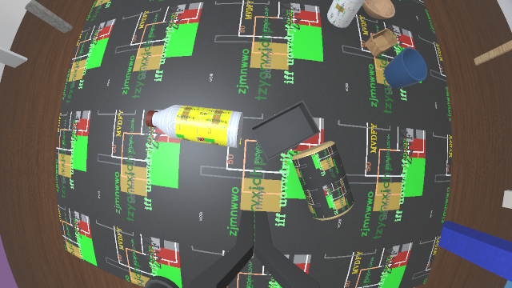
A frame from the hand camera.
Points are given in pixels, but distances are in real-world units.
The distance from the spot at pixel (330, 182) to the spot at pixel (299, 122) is 0.124 m.
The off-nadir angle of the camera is 3 deg.
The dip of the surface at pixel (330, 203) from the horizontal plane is 17 deg.
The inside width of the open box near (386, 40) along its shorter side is 0.036 m.
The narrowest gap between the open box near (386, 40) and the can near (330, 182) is 0.226 m.
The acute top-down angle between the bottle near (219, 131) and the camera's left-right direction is 8 deg.
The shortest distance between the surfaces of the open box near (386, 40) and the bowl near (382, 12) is 0.025 m.
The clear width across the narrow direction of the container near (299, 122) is 0.055 m.
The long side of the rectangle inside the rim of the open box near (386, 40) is 0.064 m.
